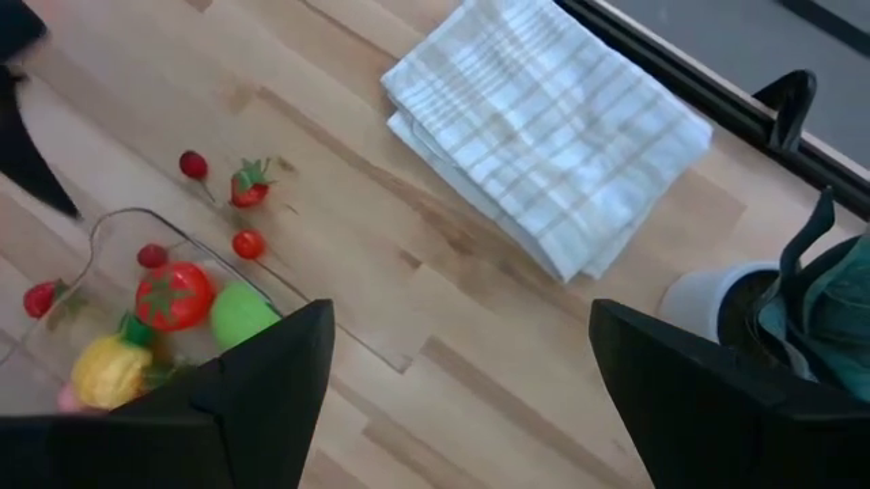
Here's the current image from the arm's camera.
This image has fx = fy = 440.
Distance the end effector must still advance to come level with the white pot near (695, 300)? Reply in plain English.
It's 205 mm.
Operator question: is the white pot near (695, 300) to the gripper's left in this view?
no
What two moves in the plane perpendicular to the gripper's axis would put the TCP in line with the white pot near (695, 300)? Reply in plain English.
It's 191 mm to the right and 105 mm down in the gripper's frame.
